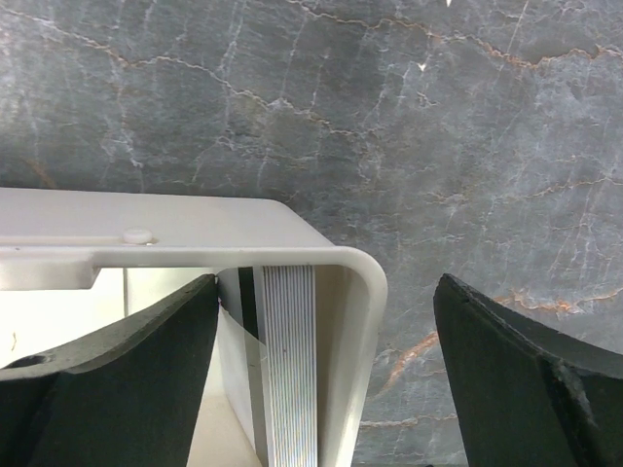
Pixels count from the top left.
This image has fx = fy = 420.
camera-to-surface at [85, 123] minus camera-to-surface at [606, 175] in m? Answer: -0.068 m
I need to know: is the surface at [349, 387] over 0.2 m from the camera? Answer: No
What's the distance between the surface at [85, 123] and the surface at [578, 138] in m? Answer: 0.199 m
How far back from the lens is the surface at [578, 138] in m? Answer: 0.185 m
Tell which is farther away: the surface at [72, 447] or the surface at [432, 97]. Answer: The surface at [432, 97]
